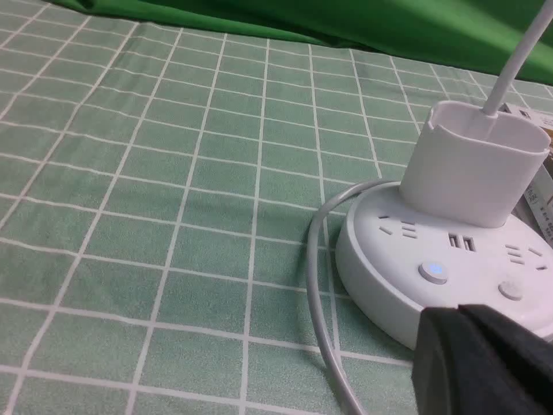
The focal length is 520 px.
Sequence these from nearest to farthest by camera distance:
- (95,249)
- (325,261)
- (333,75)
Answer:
(95,249)
(325,261)
(333,75)

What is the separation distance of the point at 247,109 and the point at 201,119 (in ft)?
0.160

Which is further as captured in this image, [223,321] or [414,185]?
[414,185]

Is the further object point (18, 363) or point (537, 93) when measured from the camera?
point (537, 93)

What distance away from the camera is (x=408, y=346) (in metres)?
0.282

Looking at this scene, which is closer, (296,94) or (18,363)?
(18,363)

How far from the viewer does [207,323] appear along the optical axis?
272 mm

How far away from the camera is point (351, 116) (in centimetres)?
48.7

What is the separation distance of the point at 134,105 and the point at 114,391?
0.267 meters

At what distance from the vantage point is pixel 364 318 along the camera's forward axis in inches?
11.57

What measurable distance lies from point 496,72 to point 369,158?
292mm

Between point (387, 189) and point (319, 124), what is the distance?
13.8 cm

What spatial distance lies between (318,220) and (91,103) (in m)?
0.216

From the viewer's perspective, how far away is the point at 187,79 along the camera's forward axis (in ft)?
1.599

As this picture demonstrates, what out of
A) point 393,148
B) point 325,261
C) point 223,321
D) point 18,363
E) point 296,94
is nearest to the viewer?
point 18,363

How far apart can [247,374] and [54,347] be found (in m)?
0.093

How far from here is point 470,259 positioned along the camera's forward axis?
0.990ft

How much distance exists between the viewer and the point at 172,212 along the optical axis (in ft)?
1.101

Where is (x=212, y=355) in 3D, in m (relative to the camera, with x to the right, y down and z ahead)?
(-0.032, 0.074, 0.257)

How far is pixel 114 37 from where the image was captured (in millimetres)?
534

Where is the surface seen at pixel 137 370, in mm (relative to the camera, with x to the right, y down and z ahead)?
(-66, 77, 243)

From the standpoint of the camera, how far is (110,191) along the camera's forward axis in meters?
0.341

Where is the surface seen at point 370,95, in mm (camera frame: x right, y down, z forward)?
(95, -113, 530)
